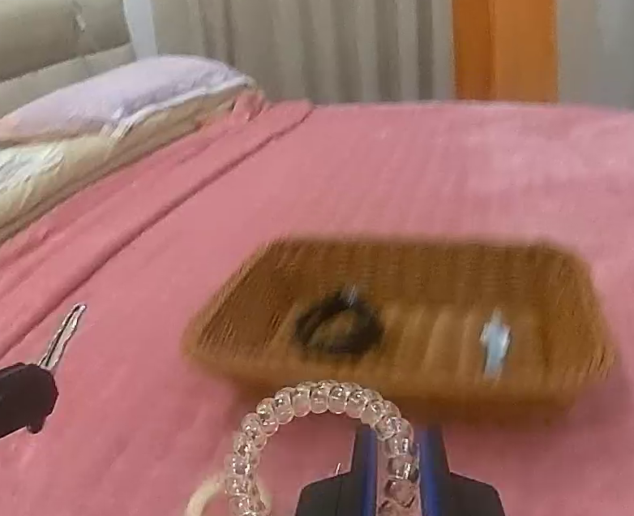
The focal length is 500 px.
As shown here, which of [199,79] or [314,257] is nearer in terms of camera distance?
[314,257]

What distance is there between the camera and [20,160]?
804mm

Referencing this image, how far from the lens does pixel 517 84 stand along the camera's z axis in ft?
6.043

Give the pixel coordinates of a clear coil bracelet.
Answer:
(308, 403)

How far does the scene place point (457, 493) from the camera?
8.6 centimetres

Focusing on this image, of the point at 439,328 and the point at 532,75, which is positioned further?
the point at 532,75

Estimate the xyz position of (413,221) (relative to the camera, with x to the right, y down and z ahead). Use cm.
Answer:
(12.2, -4.7, 63.0)

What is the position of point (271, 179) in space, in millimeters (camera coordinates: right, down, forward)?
(-84, -141, 891)

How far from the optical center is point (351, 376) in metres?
0.289

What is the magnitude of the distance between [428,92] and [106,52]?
129.9 cm

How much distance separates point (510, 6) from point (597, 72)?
0.453 meters

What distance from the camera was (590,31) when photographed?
1.671m

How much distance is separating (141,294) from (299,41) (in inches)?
71.20

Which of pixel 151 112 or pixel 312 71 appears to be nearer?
pixel 151 112

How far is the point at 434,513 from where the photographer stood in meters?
0.081

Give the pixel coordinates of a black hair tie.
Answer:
[338,324]

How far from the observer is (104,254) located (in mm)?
676

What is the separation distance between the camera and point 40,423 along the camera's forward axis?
0.490ft

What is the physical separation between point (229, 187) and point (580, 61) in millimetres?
1641
